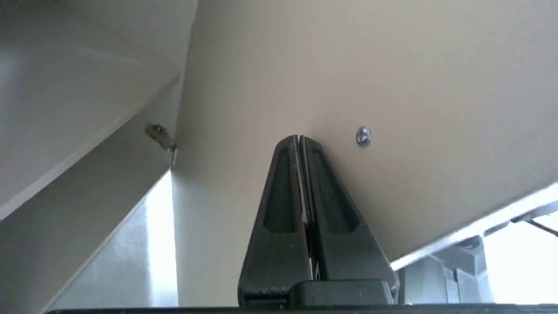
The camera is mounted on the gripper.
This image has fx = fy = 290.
Operator: From where this photo was taken, how far away is the spot at pixel (29,236)?
a) 50.0 cm b) 29.3 cm c) 17.2 cm
Robot: a
Operator: how far is it the spot at pixel (140,296) to the spot at pixel (29,236)
a) 12.1 cm b) 5.7 cm c) 2.7 cm d) 25.6 cm
Robot: d
Operator: Estimate the camera's range to the spot at pixel (129,286).
a) 295.7 cm b) 63.4 cm c) 136.9 cm
Robot: b
Operator: How much deeper does the spot at pixel (165,230) sit in the image than the spot at pixel (140,296)?
a) 6.3 cm b) 9.6 cm
Robot: b
Operator: the depth at the spot at pixel (60,208)?
a) 54.2 cm b) 92.6 cm c) 158.2 cm d) 270.4 cm
Robot: a
